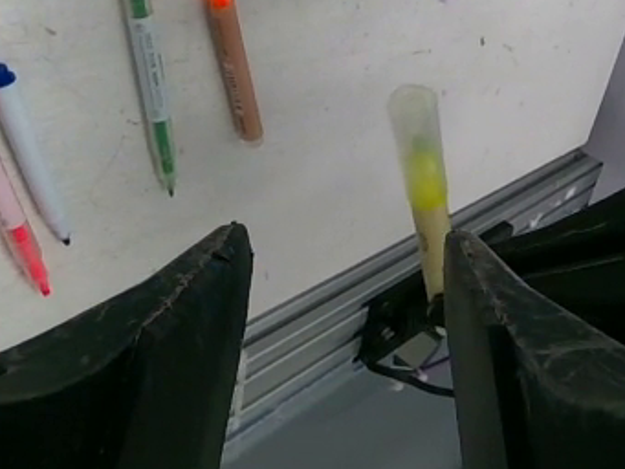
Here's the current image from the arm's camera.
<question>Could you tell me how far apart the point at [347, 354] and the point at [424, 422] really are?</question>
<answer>10.9 inches</answer>
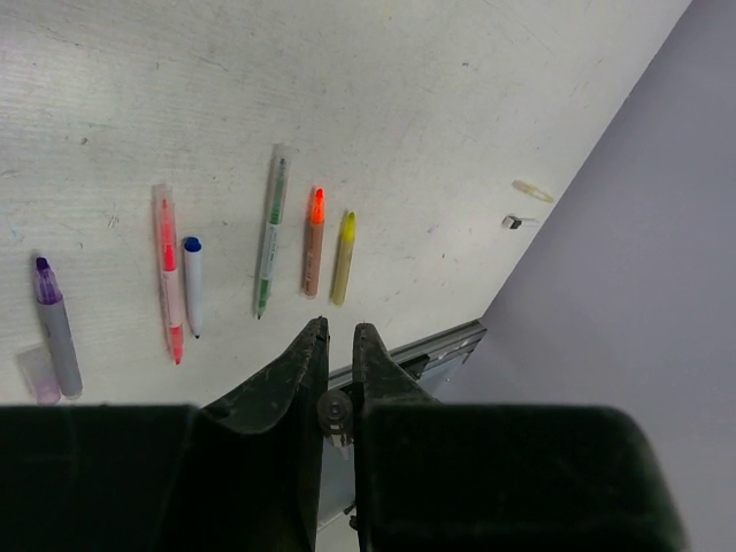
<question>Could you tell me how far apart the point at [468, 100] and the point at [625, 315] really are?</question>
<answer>19.8 inches</answer>
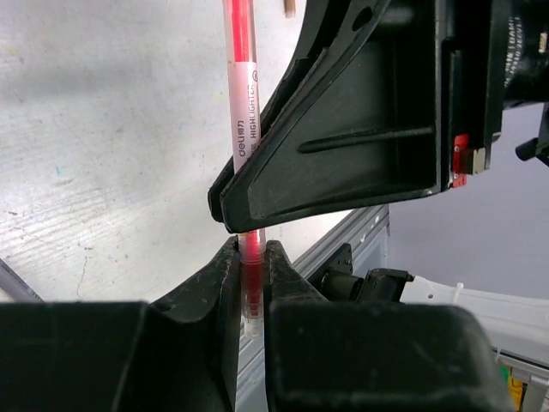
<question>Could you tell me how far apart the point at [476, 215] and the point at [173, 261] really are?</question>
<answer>23.0 inches</answer>
